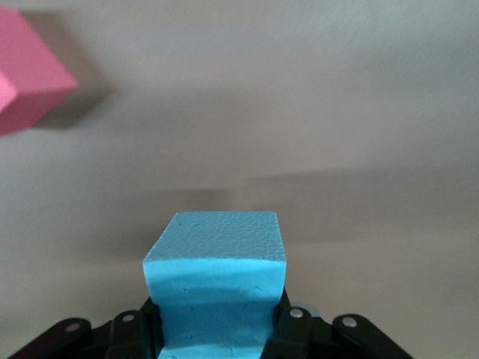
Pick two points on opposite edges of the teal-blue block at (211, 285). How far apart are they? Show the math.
Actual size ≈ 5.5 cm
Endpoints: (147, 285), (284, 285)
Size in pixels = 284 - 147 = 137 px
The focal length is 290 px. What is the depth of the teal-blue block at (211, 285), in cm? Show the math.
Distance from the camera = focal length × actual size / size in pixels = 290 × 5.5 / 137 = 11.6 cm
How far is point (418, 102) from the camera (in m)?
0.208
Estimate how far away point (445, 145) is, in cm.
21.9
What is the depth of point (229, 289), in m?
0.115
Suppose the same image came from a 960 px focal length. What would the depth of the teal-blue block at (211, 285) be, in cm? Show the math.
Distance from the camera = focal length × actual size / size in pixels = 960 × 5.5 / 137 = 38.5 cm
